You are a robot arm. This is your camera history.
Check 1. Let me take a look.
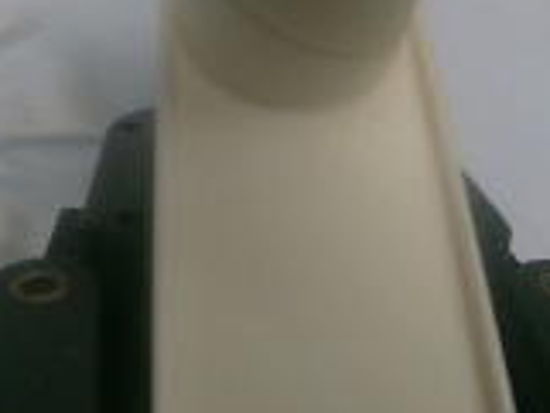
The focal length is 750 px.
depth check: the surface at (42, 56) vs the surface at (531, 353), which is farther surface at (42, 56)
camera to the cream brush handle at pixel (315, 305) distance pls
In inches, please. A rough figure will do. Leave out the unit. 3
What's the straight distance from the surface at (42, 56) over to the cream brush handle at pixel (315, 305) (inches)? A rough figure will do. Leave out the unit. 4
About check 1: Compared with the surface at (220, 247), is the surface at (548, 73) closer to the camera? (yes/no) No
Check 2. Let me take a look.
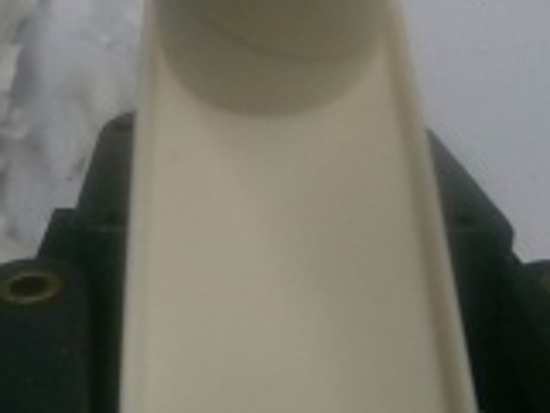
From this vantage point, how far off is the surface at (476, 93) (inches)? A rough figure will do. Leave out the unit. 8
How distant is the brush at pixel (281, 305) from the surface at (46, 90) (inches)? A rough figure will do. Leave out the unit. 4
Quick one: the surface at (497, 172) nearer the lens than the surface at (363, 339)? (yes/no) No
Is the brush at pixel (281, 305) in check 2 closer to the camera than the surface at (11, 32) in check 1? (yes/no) Yes
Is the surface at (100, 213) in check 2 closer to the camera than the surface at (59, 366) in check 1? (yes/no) No
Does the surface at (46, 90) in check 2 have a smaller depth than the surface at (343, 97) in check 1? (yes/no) No
